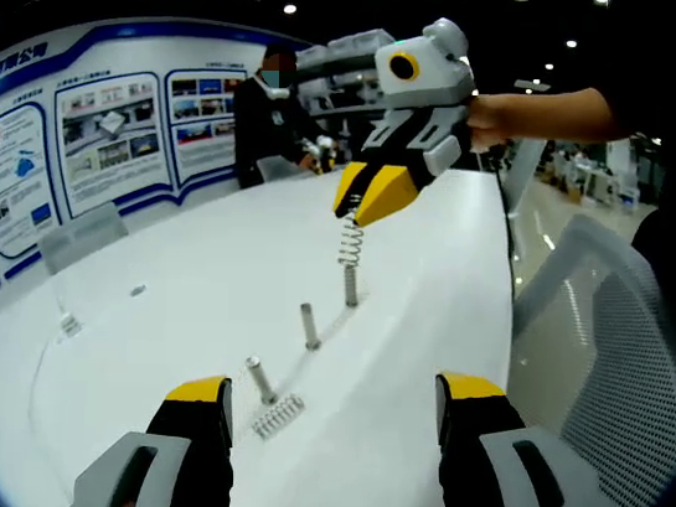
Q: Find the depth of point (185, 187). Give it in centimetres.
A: 203.0
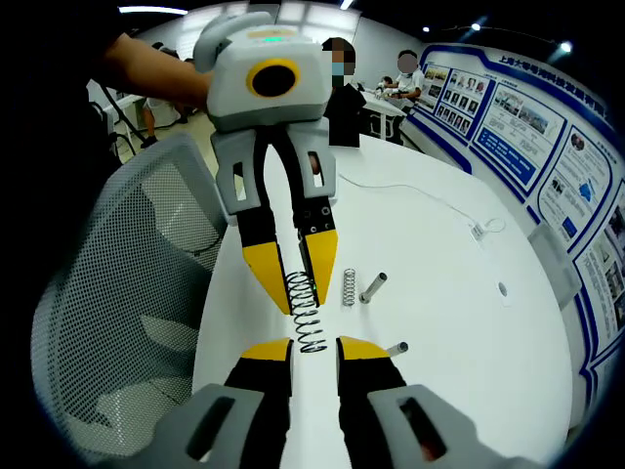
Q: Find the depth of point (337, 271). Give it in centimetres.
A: 29.0
